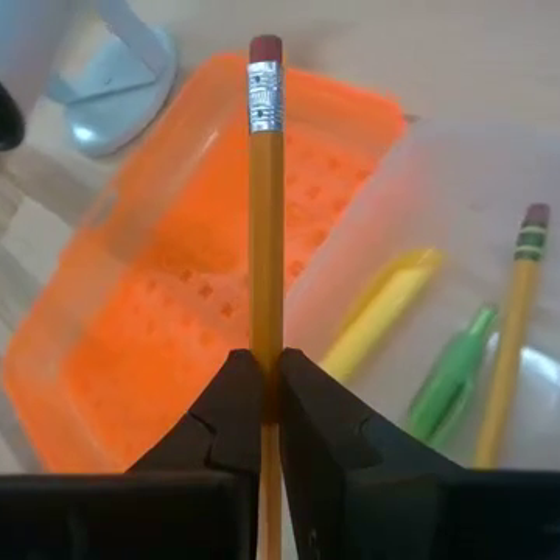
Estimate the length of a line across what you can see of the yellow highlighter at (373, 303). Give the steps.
Physical size: about 1.6 cm
Edge pixels: (362, 294), (395, 321)
Size in pixels = sqrt((395 - 362)^2 + (321 - 294)^2) = 43 px
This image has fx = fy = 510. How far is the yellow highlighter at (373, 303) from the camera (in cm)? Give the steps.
Depth = focal length * physical size / size in pixels = 510 * 1.6 / 43 = 19.0 cm
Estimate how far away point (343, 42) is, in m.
0.26
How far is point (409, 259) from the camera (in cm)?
19.0
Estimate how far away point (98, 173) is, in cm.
35.0
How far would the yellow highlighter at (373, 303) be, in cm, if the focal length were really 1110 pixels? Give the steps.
Depth = focal length * physical size / size in pixels = 1110 * 1.6 / 43 = 41.3 cm
